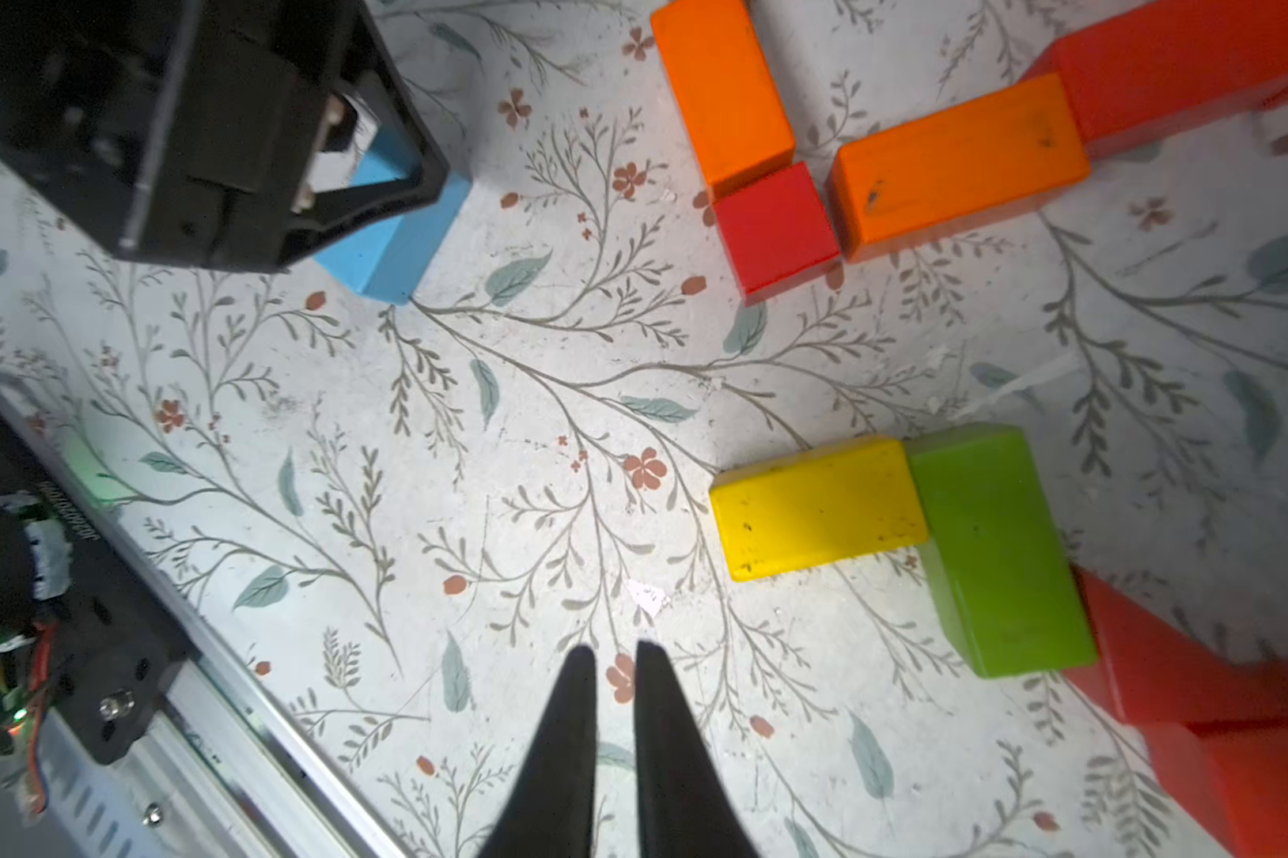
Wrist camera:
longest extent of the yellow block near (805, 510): 2 in
